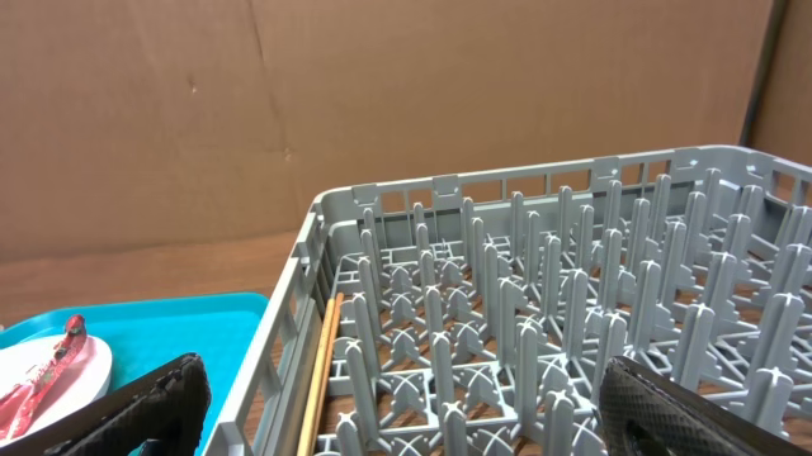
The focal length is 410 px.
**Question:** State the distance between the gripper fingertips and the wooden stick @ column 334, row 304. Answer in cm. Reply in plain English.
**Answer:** Straight-line range from the fingertips to the wooden stick @ column 334, row 304: 31.8 cm.

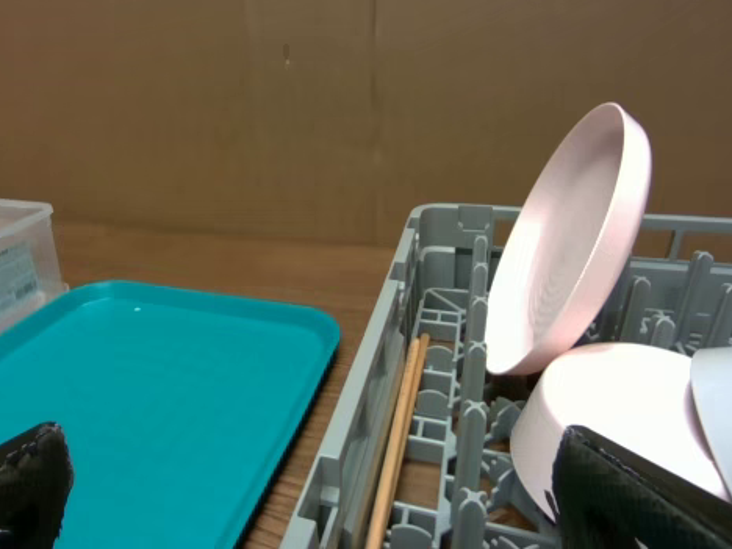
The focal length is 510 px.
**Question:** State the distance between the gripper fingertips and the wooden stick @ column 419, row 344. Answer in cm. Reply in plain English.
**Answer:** Straight-line range from the fingertips to the wooden stick @ column 419, row 344: 32.0 cm.

